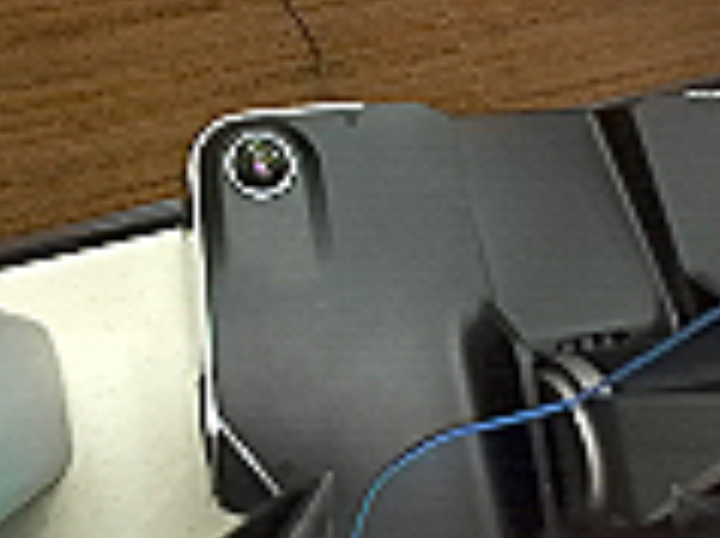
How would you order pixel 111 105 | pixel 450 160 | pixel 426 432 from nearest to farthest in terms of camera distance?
1. pixel 426 432
2. pixel 450 160
3. pixel 111 105

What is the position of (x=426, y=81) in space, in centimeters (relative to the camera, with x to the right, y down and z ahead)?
(10.1, -28.2, 81.8)

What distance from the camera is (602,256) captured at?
1.702 ft

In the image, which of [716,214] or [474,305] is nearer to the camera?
[474,305]

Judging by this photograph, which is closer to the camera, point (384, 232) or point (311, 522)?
point (311, 522)

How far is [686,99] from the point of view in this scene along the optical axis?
1.794 feet

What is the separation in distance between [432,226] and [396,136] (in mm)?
90

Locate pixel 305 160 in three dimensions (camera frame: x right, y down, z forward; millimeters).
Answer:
(-45, -92, 469)

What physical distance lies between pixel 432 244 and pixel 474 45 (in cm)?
51.1

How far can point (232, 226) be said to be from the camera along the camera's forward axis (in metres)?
0.452

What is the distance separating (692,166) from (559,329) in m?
0.227

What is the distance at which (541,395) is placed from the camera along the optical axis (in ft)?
1.231

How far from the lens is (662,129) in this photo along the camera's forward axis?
53.4cm

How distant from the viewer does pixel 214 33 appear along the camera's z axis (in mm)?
767

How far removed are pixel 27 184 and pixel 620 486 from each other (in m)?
0.740

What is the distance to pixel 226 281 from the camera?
0.442 metres

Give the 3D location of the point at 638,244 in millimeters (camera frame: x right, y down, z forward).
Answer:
(279, -24, 529)

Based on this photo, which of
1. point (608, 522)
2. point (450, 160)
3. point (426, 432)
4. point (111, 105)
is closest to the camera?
point (608, 522)

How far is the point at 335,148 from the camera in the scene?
18.92 inches

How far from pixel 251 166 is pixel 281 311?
0.394ft

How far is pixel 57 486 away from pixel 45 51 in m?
0.568

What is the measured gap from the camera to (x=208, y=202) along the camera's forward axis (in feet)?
1.490

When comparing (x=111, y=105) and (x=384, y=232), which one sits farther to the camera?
(x=111, y=105)
